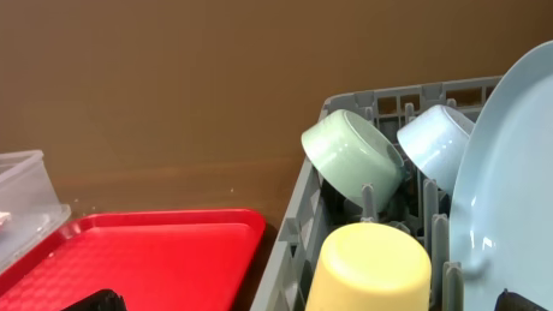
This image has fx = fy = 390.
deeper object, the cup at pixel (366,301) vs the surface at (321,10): surface at (321,10)
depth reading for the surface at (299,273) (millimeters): 286
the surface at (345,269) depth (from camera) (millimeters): 181
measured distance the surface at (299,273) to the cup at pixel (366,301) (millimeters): 118
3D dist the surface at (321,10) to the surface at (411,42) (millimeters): 132
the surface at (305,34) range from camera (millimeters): 555
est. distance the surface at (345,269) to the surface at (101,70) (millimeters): 595
